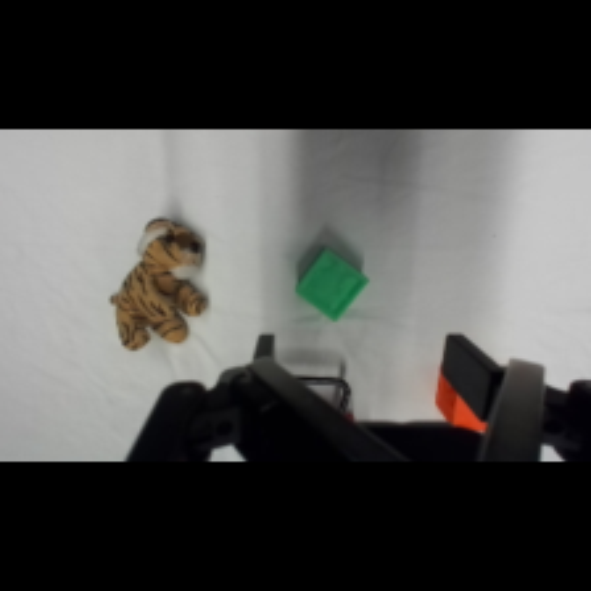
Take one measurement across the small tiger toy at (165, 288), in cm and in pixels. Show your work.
Actual size ≈ 13.9 cm
Endpoints: (136, 349), (193, 230)
Apparent size = √((193 - 136)² + (349 - 230)²) = 132 px
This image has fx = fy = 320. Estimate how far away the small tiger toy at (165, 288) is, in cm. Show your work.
Distance = focal length · actual size / apparent size = 320 · 13.9 / 132 = 33.7 cm
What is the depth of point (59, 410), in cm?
43.4
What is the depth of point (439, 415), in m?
0.419
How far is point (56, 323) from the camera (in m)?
0.406
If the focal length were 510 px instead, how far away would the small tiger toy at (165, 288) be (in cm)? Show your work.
Distance = focal length · actual size / apparent size = 510 · 13.9 / 132 = 53.7 cm
